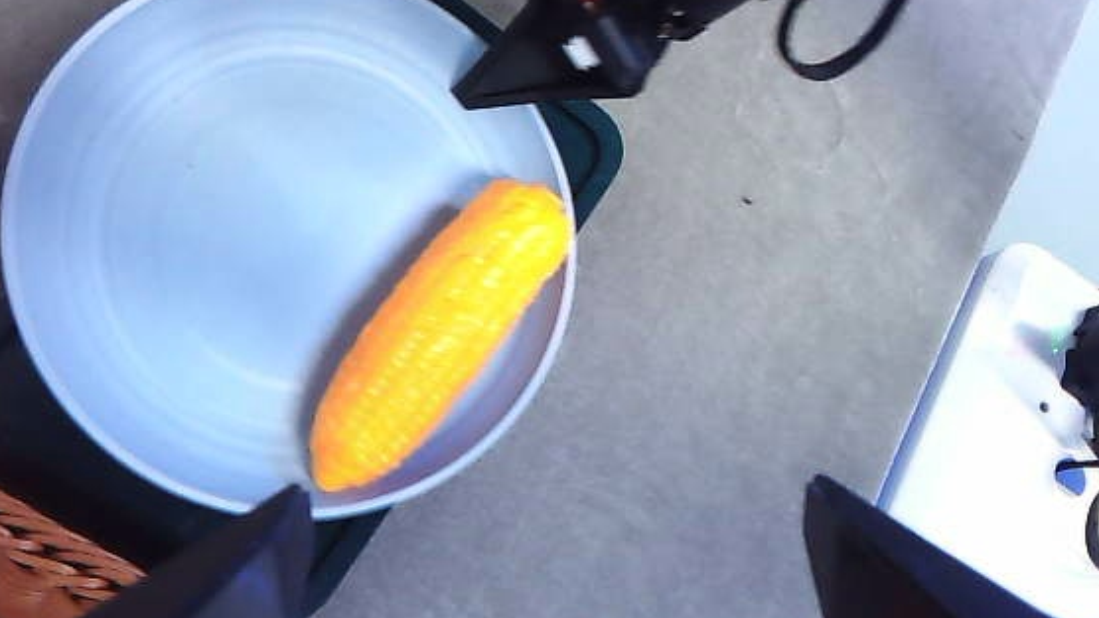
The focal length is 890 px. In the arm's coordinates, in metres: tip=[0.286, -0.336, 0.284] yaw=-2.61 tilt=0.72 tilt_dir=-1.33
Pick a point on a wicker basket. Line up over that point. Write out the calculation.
Wicker basket: pixel (44, 573)
Spot straight below the gripper: (408, 566)
Gap right in the picture ~ -0.115 m
Gap up in the picture ~ -0.004 m
Picture right, in the arm's axes = (cos(yaw), sin(yaw)) = (cos(-2.61), sin(-2.61)) = (-0.862, -0.507)
Picture up, in the arm's axes = (-sin(yaw), cos(yaw)) = (0.507, -0.862)
Move = gap right * picture right + gap up * picture up = -0.115 * (-0.862, -0.507) + (-0.004) * (0.507, -0.862) = (0.097, 0.062) m
New position = tip + move = (0.286, -0.336) + (0.097, 0.062) = (0.383, -0.274) m
Length of the move = sqrt(0.097**2 + 0.062**2) = 0.115 m
Already lined up (within 0.02 m)? 0.115 >= 0.02, so no
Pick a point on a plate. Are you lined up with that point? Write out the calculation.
Plate: pixel (237, 160)
Spot straight below the gripper: (408, 566)
Gap right in the picture ~ -0.079 m
Gap up in the picture ~ 0.156 m
Picture right, in the arm's axes = (cos(yaw), sin(yaw)) = (cos(-2.61), sin(-2.61)) = (-0.862, -0.507)
Picture up, in the arm's axes = (-sin(yaw), cos(yaw)) = (0.507, -0.862)
Move = gap right * picture right + gap up * picture up = -0.079 * (-0.862, -0.507) + 0.156 * (0.507, -0.862) = (0.147, -0.094) m
New position = tip + move = (0.286, -0.336) + (0.147, -0.094) = (0.433, -0.430) m
Length of the move = sqrt(0.147**2 + (-0.094)**2) = 0.174 m
Lined up (within 0.02 m)? 0.174 >= 0.02, so no
